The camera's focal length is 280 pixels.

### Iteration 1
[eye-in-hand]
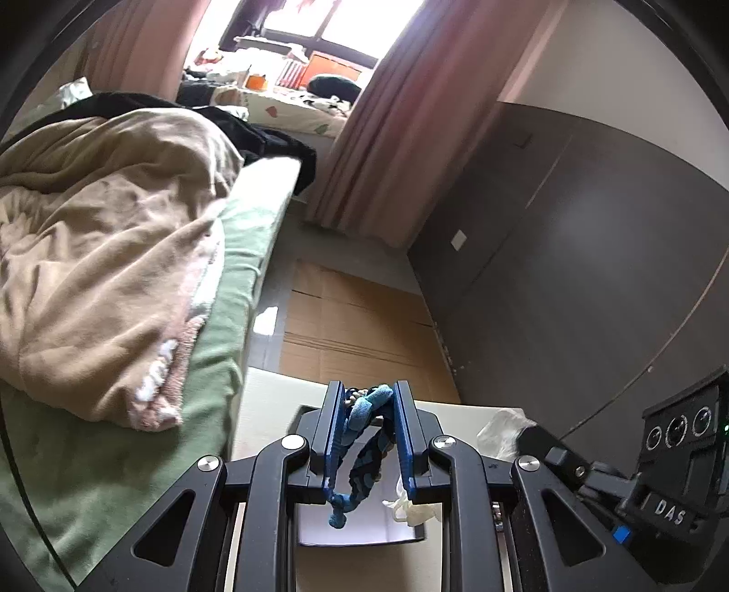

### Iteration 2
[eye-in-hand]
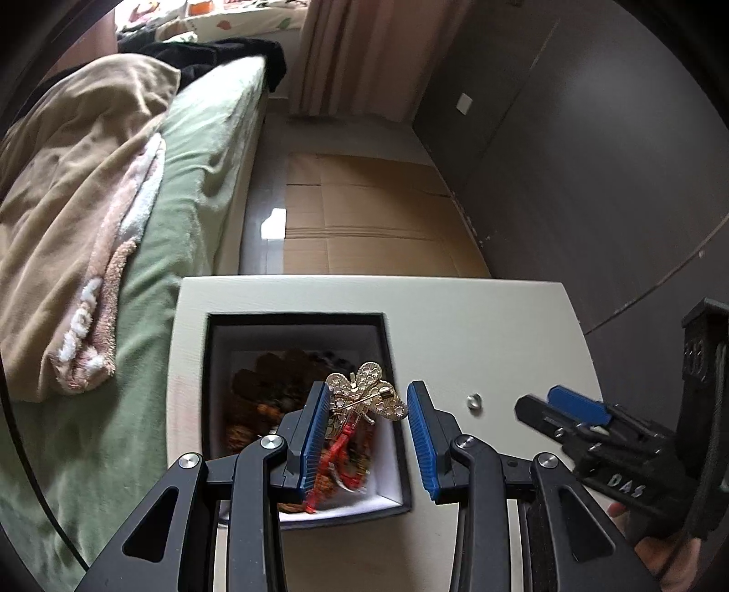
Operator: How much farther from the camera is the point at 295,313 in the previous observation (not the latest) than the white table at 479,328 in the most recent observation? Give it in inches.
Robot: 30.4 in
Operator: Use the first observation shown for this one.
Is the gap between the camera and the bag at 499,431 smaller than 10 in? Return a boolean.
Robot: true
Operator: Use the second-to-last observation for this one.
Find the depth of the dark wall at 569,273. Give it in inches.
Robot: 28.0 in
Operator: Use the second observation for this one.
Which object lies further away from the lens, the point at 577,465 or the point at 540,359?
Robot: the point at 540,359
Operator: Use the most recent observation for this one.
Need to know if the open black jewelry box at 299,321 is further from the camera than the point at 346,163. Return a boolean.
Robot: false
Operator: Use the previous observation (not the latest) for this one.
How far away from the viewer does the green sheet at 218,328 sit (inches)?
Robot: 12.3 in
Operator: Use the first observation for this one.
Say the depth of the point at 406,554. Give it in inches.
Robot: 7.8 in
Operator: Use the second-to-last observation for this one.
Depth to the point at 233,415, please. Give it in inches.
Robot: 10.6 in
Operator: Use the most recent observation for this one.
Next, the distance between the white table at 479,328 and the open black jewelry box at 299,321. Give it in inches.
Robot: 6.8 in
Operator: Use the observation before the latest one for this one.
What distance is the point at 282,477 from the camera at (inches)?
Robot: 2.5 in
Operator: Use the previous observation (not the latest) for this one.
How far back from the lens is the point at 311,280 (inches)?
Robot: 47.6 in
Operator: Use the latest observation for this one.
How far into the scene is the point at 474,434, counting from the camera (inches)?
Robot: 8.1 in
